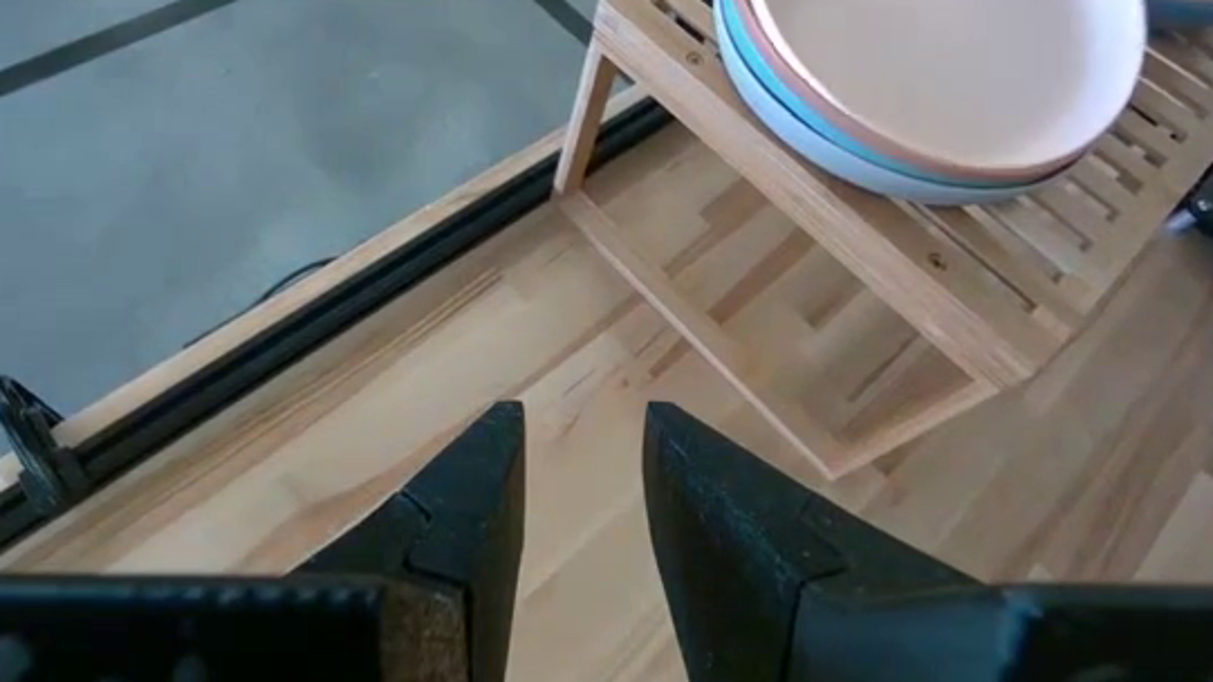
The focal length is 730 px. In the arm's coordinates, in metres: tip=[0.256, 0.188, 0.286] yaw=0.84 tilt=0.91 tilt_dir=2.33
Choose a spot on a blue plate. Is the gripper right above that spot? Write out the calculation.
Blue plate: pixel (859, 142)
Spot straight below the gripper: (484, 660)
Error right in the image ≈ 0.132 m
Error up in the image ≈ 0.168 m
Image right, in the arm's axes = (cos(yaw), sin(yaw)) = (cos(0.84), sin(0.84)) = (0.667, 0.745)
Image up, in the arm's axes = (-sin(yaw), cos(yaw)) = (-0.745, 0.667)
Move = error right · image right + error up · image up = 0.132 · (0.667, 0.745) + 0.168 · (-0.745, 0.667) = (-0.037, 0.210) m
New position = tip + move = (0.256, 0.188) + (-0.037, 0.210) = (0.219, 0.398) m
Length of the move = √((-0.037)² + 0.210²) = 0.213 m
Lined up (within 0.02 m)? 0.213 ≥ 0.02, so no
